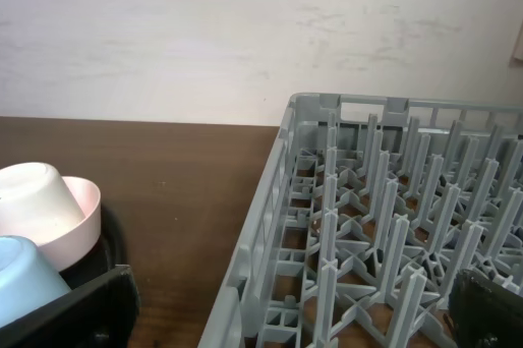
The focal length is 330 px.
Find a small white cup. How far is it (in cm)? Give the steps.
Pixel: (30, 206)
Endpoints: (9, 167), (46, 241)
Size in the image = sqrt((46 - 9)**2 + (241 - 167)**2) = 83 px
Real size ~ 7.5 cm
Depth = focal length * real size / size in the image = 330 * 7.5 / 83 = 29.8 cm
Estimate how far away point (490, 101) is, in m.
0.580
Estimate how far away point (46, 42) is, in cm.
57.1
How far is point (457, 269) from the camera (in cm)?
26.8
